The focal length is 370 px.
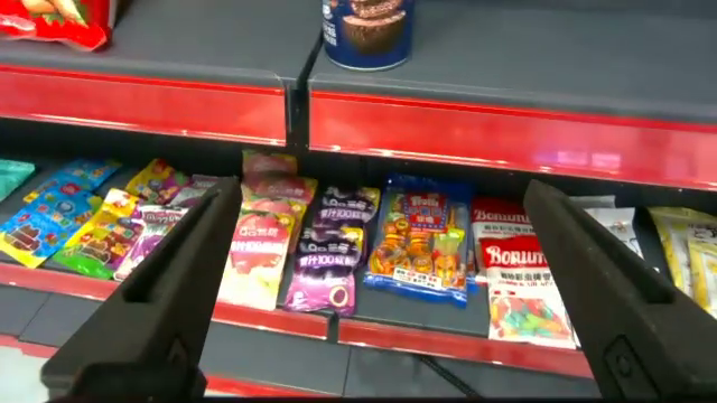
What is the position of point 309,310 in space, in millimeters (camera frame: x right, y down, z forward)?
(-73, 154, 564)

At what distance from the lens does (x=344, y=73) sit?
0.838 feet

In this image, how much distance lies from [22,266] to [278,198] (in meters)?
0.456

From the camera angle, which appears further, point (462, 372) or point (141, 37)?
point (462, 372)

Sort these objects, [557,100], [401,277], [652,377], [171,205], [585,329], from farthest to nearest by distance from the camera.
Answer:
[171,205] → [401,277] → [557,100] → [585,329] → [652,377]

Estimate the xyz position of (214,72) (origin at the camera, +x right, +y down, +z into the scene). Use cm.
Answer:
(-10.1, -9.8, 25.8)

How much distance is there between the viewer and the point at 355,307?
57.1cm

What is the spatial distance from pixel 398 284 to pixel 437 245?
0.315ft

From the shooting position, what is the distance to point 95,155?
2.563 feet

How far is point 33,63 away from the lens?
0.903 ft

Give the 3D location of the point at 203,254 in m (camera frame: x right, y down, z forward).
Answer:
(-0.040, 0.012, 0.096)

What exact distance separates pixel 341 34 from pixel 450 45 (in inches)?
3.52

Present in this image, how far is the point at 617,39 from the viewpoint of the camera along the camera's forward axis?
282mm

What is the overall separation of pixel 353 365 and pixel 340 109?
787 mm

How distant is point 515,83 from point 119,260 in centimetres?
66.1

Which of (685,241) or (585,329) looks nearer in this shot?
(585,329)

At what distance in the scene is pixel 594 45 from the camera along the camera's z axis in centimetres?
27.7

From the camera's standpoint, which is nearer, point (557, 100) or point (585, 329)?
point (585, 329)

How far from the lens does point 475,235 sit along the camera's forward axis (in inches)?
24.60

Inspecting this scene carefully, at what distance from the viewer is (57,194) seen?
71.0cm

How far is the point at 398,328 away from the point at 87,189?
0.654 meters

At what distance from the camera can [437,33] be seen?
290 mm

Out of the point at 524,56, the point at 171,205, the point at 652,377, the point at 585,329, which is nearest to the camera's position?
the point at 652,377
